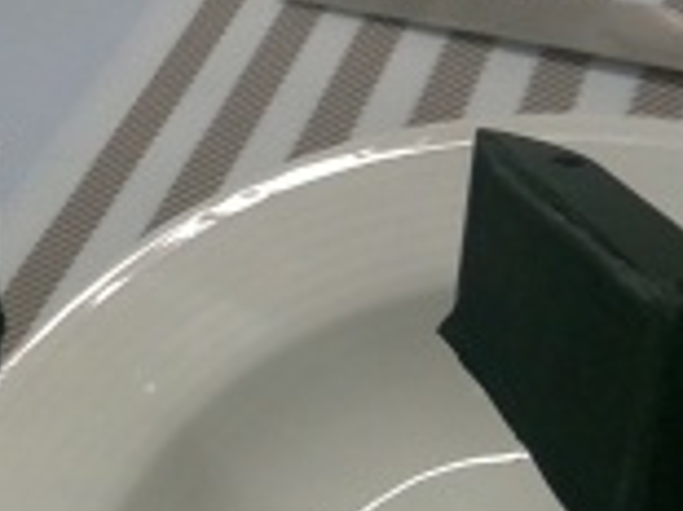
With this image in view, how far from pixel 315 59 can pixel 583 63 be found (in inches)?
2.53

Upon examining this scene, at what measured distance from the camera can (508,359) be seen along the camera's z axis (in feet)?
0.32

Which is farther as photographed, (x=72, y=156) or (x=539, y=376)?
(x=72, y=156)

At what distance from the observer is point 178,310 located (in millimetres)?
180

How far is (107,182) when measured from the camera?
229 millimetres

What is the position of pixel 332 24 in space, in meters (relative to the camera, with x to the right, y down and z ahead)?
(-0.002, -0.062, 0.254)

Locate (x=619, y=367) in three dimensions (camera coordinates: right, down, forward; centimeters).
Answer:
(2.0, 0.8, 8.0)

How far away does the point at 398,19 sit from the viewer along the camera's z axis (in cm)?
25.3

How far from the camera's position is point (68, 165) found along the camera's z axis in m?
0.23

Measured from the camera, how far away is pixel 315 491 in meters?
0.18

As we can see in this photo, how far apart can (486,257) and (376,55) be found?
0.516 ft

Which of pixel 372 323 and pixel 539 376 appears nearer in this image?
pixel 539 376

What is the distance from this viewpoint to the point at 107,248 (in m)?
0.22

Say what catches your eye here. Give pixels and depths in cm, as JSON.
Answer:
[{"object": "knife", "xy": [632, 41], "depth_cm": 24.0}, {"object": "plate", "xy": [253, 464], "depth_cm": 17.8}]

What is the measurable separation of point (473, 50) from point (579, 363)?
17.2cm

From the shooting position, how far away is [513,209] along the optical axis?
0.305 feet

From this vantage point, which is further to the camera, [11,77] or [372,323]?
[11,77]

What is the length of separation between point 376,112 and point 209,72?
4.6cm
